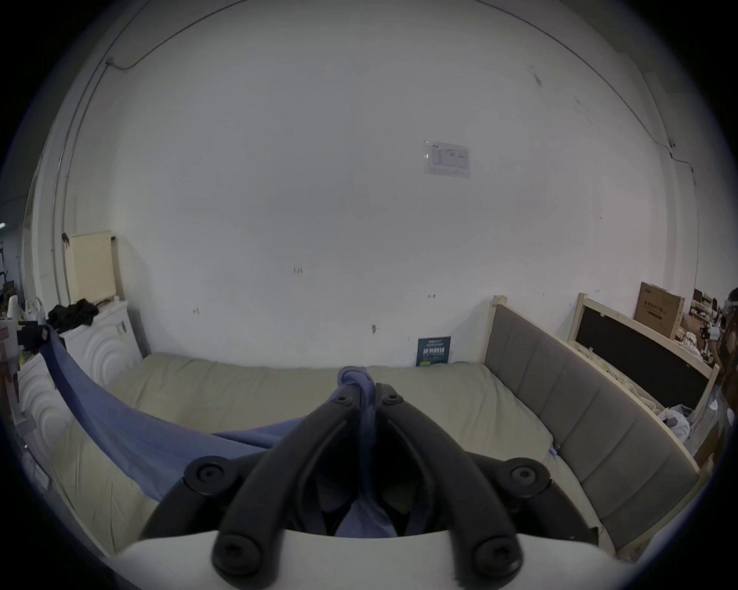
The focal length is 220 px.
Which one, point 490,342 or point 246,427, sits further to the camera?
point 490,342

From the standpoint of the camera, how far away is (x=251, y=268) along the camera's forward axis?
926mm

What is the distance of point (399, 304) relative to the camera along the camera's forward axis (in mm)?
1005

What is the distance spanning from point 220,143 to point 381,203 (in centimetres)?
88.5

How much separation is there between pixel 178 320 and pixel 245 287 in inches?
22.82

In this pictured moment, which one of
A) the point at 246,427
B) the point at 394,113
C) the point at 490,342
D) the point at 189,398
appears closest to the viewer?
the point at 246,427

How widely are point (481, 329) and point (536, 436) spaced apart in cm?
64.7

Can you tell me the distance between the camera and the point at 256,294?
958mm

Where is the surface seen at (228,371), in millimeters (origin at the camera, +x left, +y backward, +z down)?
(705, -908, 384)

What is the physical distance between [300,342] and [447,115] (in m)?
1.327

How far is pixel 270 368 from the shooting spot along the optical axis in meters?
0.980

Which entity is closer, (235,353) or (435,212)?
(435,212)

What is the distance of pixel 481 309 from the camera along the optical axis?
3.373ft

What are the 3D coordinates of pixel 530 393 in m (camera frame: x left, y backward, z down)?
(-0.596, -0.611, 0.363)

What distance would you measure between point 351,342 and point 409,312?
0.314m

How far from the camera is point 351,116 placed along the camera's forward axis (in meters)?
0.763

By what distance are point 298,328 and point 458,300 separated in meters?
0.789

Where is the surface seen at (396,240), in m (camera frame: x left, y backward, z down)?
(-0.119, -0.928, -0.240)

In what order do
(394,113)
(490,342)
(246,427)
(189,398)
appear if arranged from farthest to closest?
(490,342) → (394,113) → (189,398) → (246,427)

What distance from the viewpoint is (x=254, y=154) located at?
78.4 centimetres

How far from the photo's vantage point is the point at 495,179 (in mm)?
855

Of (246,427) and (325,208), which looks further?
(325,208)

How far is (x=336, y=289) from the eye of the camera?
3.192 ft
